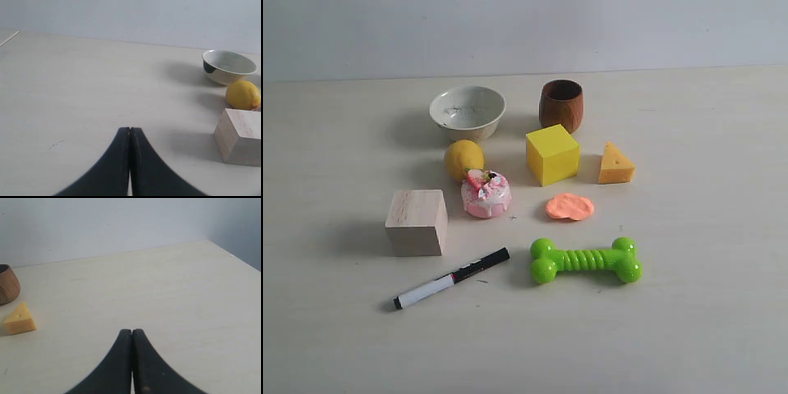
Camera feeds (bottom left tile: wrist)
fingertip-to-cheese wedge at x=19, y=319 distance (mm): 327
